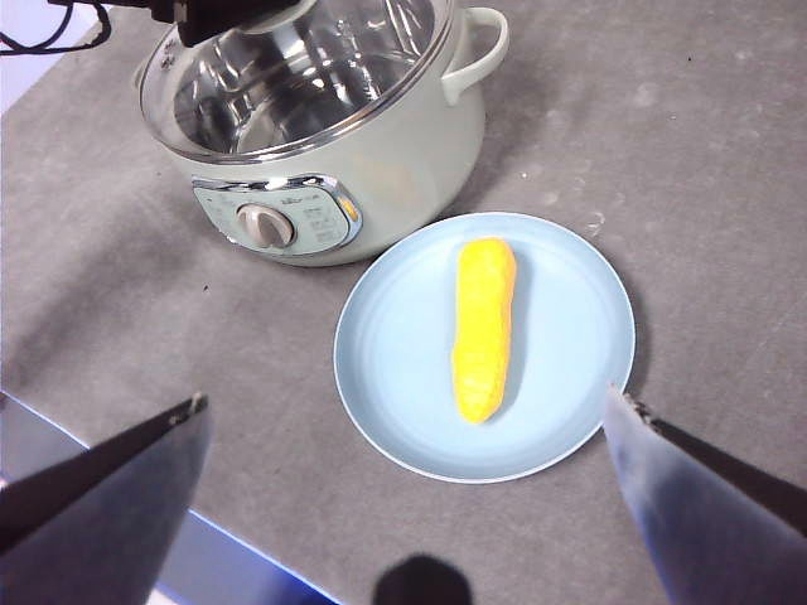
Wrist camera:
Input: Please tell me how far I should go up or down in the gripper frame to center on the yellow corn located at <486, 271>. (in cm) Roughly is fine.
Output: down 5cm
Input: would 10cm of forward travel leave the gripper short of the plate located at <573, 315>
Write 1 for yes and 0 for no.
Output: 1
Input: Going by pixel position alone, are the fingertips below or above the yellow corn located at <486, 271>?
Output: below
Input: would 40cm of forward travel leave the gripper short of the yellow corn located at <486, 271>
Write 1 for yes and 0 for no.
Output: 0
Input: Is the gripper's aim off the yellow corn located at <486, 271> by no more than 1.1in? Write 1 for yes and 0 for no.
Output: 0
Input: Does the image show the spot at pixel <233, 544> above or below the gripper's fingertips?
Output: below
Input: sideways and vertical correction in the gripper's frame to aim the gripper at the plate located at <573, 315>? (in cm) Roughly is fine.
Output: right 11cm / down 8cm
